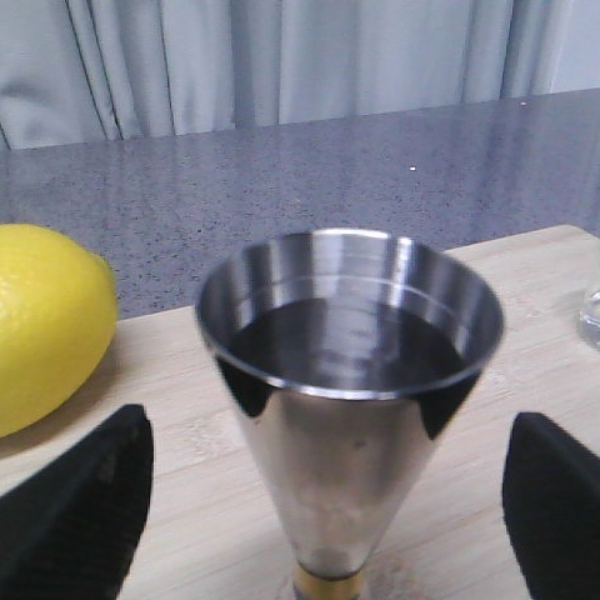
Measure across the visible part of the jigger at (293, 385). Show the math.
Real size ≈ 3.9 cm
Edge pixels: (204, 338), (429, 456)
Size in the image = √((429 − 204)² + (456 − 338)²) = 254 px
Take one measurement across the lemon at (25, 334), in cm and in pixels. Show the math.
Real size ≈ 7.0 cm
Edge pixels: (25, 224), (25, 426)
Size in the image = 426 − 224 = 202 px
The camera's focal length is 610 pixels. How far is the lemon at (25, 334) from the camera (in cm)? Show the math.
Distance = focal length × real size / size in the image = 610 × 7.0 / 202 = 21.1 cm
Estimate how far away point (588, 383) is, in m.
0.27
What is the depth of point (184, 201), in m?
0.46
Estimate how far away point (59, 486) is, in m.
0.08
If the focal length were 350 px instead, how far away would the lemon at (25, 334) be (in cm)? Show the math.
Distance = focal length × real size / size in the image = 350 × 7.0 / 202 = 12.1 cm
